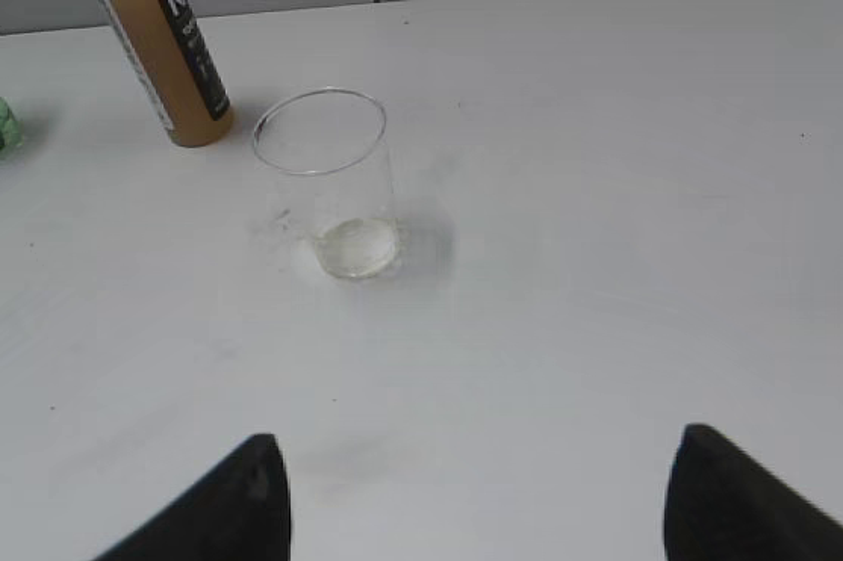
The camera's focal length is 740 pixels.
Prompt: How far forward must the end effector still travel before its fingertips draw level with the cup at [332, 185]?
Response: about 11.2 inches

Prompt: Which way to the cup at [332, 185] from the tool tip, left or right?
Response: left

